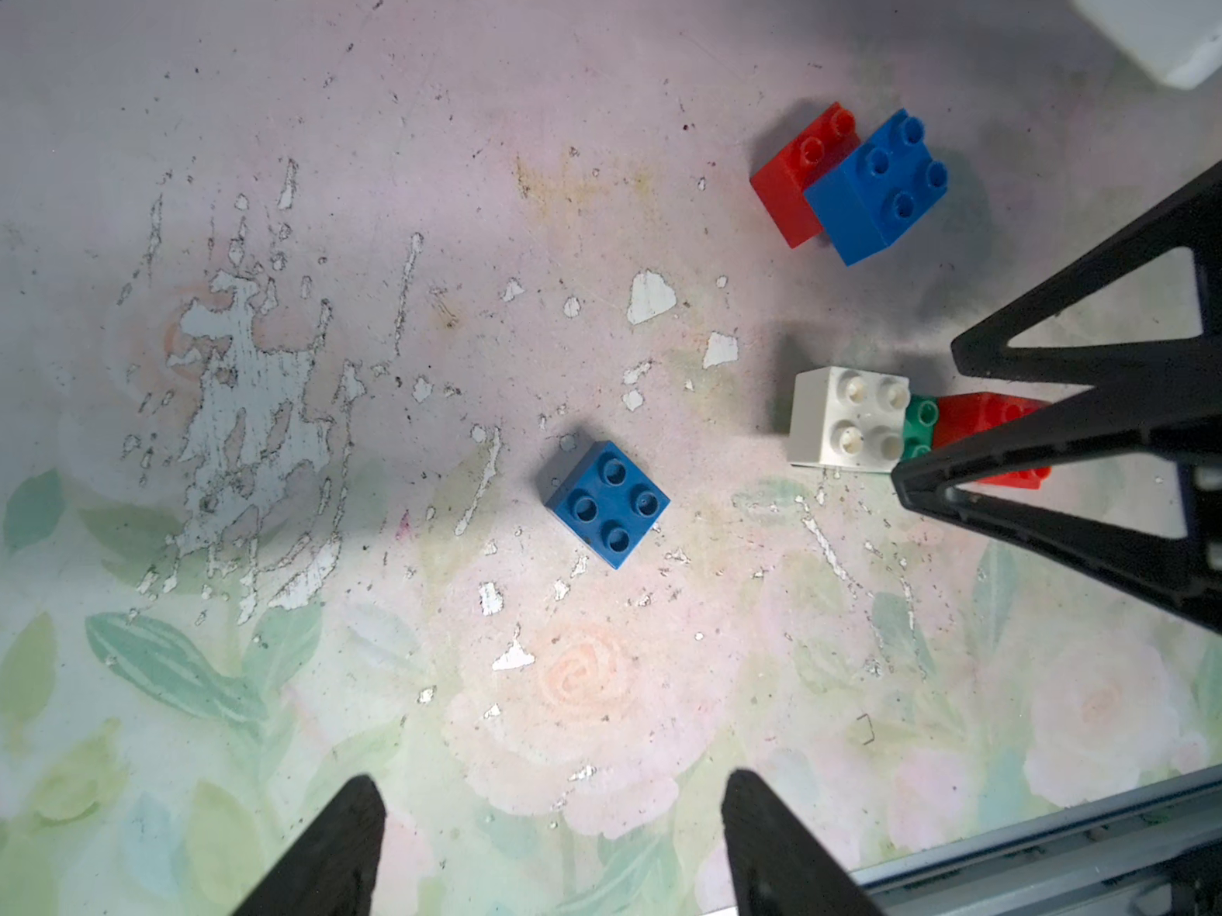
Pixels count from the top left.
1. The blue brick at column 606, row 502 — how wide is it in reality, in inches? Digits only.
1.3
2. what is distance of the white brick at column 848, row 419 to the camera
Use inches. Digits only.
7.3
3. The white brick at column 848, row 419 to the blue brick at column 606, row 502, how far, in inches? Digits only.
3.6
